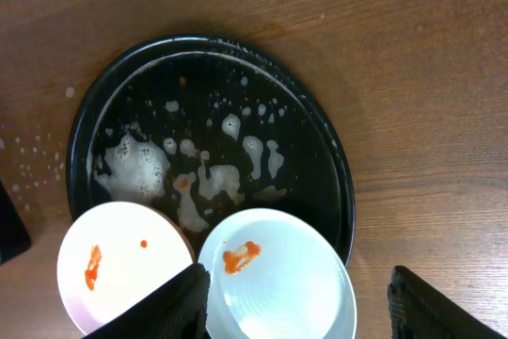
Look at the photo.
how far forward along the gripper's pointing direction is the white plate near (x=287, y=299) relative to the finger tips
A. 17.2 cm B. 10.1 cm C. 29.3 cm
A
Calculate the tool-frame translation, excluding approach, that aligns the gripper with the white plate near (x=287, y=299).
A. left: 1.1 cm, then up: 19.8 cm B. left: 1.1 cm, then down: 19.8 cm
B
